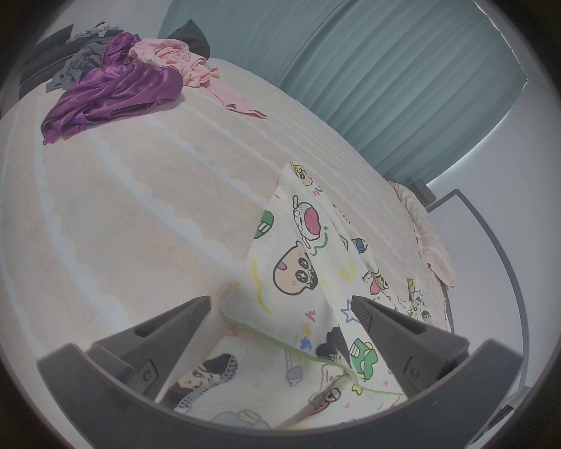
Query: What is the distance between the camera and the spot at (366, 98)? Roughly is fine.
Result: 83 centimetres
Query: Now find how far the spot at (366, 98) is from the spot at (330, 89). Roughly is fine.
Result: 28 centimetres
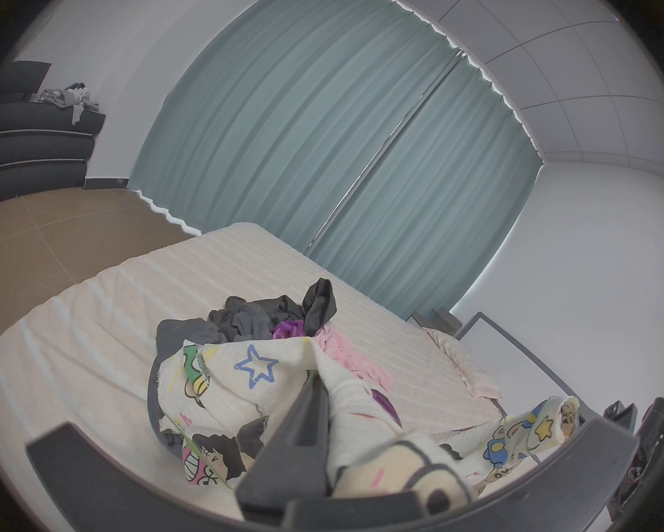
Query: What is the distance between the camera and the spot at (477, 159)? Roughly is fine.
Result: 131 centimetres
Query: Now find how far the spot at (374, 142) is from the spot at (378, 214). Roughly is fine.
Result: 54 centimetres
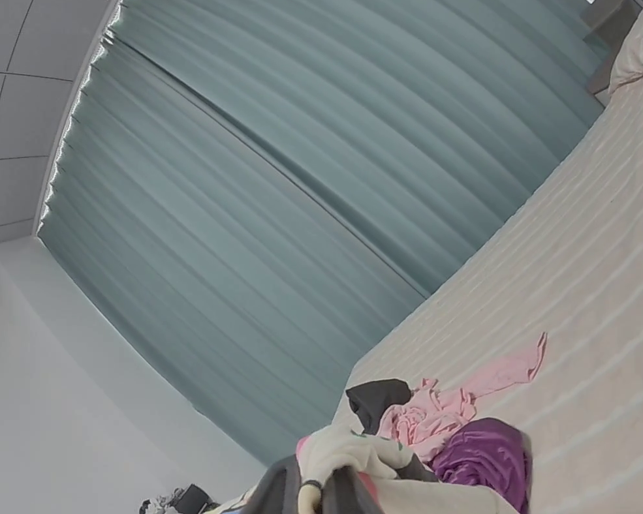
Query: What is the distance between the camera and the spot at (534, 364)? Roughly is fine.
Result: 49 centimetres
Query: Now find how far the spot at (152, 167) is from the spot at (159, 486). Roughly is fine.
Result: 215 centimetres
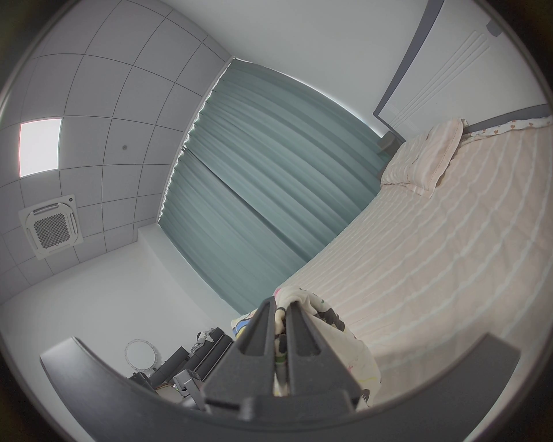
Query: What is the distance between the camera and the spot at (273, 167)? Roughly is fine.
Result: 162 centimetres
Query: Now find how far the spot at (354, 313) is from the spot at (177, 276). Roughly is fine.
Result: 275 centimetres
